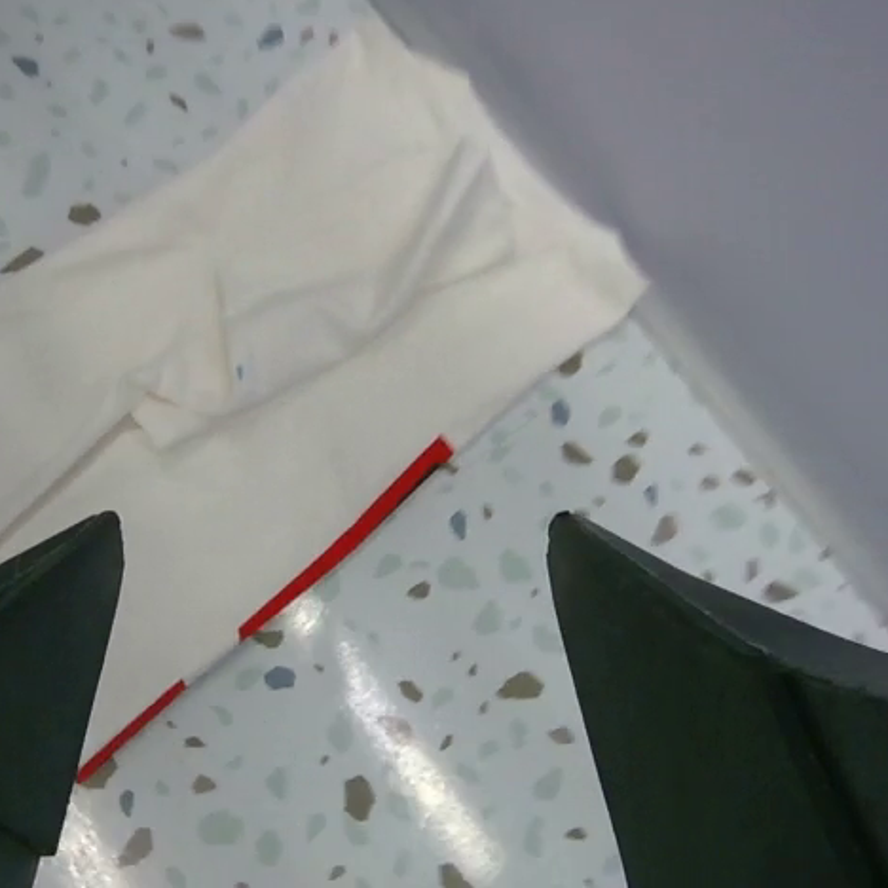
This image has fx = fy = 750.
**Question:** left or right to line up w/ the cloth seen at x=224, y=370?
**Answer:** Left

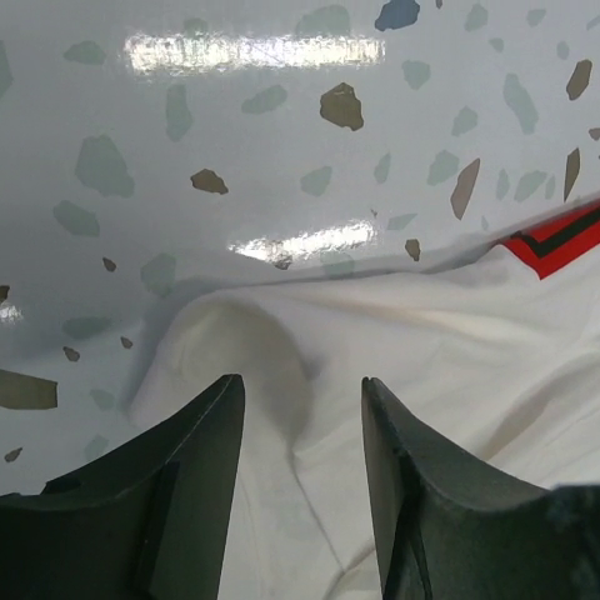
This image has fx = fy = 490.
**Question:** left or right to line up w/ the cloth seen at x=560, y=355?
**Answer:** Right

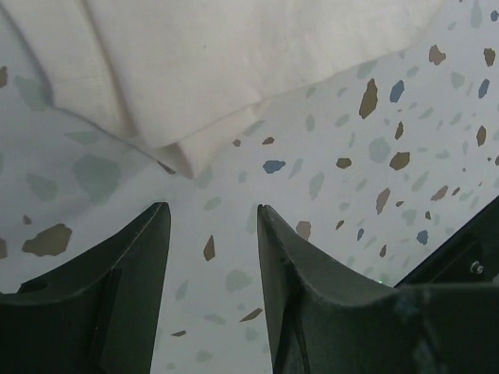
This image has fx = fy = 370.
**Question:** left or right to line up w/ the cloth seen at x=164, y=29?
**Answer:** Left

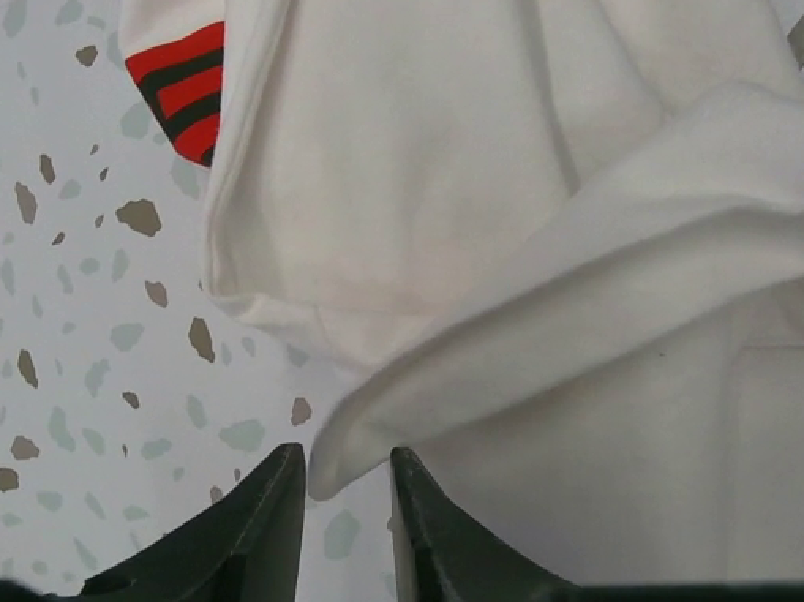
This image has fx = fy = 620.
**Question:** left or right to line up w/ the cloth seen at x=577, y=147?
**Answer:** Right

